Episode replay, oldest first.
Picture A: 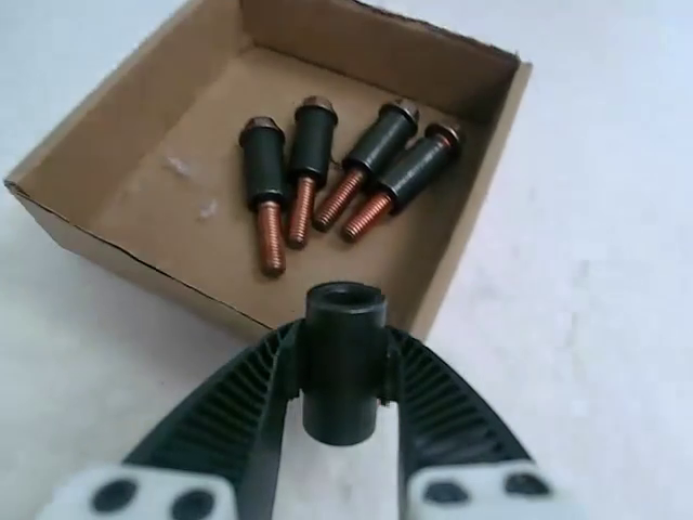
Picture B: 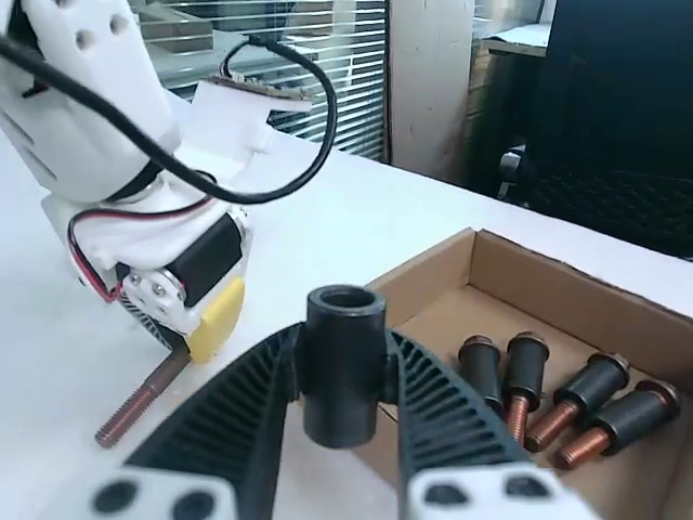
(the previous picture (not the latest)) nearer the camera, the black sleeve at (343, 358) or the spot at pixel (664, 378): the black sleeve at (343, 358)
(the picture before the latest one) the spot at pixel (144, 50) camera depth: 20.3 centimeters
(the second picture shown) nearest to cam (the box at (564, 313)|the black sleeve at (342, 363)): the black sleeve
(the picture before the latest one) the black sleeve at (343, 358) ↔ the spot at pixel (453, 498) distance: 5.1 centimeters
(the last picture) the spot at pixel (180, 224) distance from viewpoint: 18.7 centimeters
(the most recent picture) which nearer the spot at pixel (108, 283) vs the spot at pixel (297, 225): the spot at pixel (108, 283)
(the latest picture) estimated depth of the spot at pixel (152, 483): 7.4 centimeters
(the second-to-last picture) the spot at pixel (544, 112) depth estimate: 25.6 centimeters
